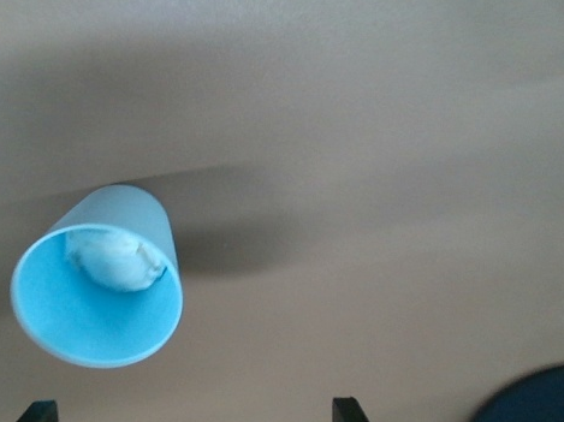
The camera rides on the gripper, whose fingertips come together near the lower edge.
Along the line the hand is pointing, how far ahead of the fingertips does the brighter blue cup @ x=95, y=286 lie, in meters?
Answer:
0.117m along the approach axis.
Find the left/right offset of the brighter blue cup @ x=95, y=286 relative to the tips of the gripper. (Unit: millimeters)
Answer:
Should be 67mm to the left.
